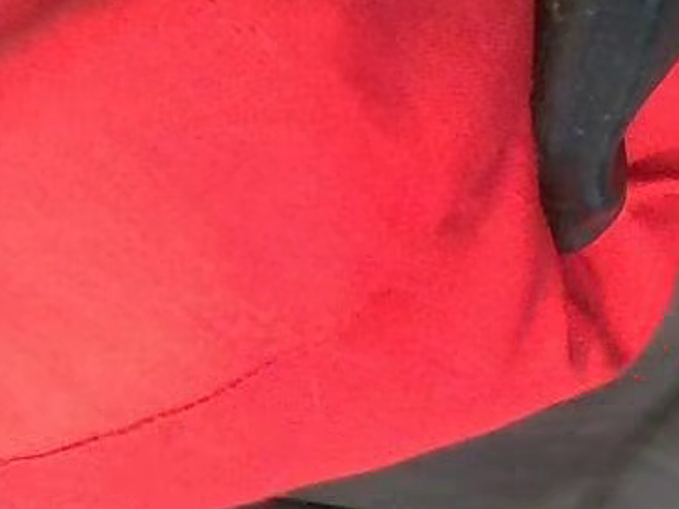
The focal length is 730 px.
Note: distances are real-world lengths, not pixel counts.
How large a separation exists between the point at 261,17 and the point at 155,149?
1.3cm

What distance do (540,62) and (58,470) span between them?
0.068 meters

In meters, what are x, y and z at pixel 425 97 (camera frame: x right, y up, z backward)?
(0.007, 0.012, -0.055)

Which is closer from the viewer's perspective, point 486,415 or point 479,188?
point 479,188

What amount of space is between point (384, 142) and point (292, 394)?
32 mm

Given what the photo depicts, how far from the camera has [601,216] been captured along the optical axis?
0.267 feet

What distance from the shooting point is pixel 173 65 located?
5.6 centimetres

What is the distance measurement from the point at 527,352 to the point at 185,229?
42 millimetres

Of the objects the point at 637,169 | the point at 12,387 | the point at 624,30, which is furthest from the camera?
the point at 637,169

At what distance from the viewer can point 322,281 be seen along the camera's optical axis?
6.1 cm

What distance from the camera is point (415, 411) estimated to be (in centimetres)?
8.1

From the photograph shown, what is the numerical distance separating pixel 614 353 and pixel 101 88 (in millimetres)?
79

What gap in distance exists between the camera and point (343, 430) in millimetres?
82

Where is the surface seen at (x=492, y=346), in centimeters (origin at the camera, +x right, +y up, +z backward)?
(1.6, -1.0, -7.5)

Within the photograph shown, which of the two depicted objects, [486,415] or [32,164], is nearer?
[32,164]

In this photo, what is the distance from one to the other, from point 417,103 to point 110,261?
0.029 metres

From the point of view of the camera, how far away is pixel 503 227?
0.066 meters

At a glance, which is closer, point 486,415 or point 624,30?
point 624,30

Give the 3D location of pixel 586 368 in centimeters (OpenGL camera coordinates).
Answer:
(3.4, -1.6, -9.8)

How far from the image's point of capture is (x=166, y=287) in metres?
0.063

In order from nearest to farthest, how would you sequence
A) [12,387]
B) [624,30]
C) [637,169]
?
[624,30] → [12,387] → [637,169]

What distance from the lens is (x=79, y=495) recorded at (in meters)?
0.089

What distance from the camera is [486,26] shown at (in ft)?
0.181
